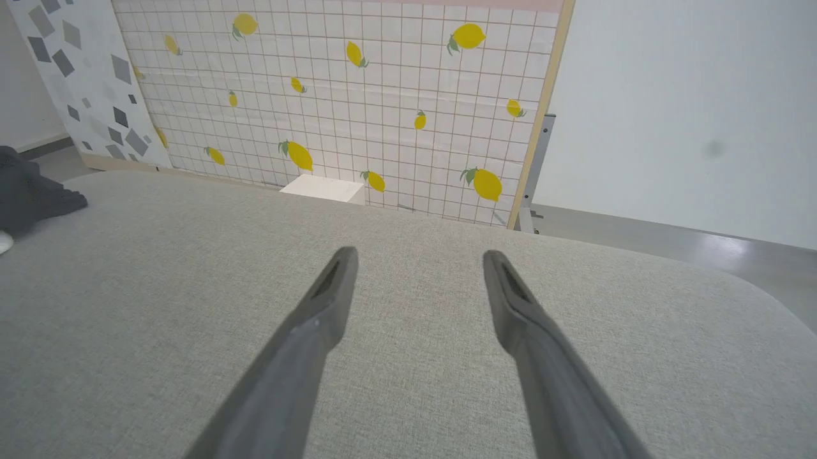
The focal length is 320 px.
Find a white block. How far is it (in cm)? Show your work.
Pixel: (310, 185)
Endpoints: (290, 182), (364, 194)
Apparent size = sqrt((364 - 290)^2 + (194 - 182)^2) = 75 px
Actual size ≈ 24.4 cm
Distance from the camera = focal length * actual size / apparent size = 320 * 24.4 / 75 = 104.1 cm
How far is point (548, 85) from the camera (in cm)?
72.9
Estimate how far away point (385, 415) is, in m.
0.207
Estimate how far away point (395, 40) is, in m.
0.768
